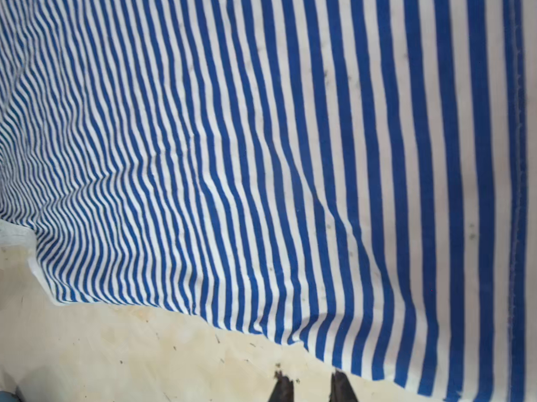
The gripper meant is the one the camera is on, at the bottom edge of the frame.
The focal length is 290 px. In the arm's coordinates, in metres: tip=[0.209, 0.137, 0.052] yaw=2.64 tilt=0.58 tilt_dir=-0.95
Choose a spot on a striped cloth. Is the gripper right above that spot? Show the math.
Striped cloth: at (292, 158)
Spot straight below the gripper: (357, 324)
Offset right in the picture ≈ -0.033 m
Offset up in the picture ≈ 0.068 m
Picture right, in the arm's axes = (cos(yaw), sin(yaw)) = (cos(2.64), sin(2.64)) = (-0.877, 0.481)
Picture up, in the arm's axes = (-sin(yaw), cos(yaw)) = (-0.481, -0.877)
Move = offset right × picture right + offset up × picture up = -0.033 × (-0.877, 0.481) + 0.068 × (-0.481, -0.877) = (-0.004, -0.076) m
New position = tip + move = (0.209, 0.137) + (-0.004, -0.076) = (0.205, 0.061) m
Distance to move = √((-0.004)² + (-0.076)²) = 0.076 m
Lined up (within 0.02 m)? 0.076 ≥ 0.02, so no
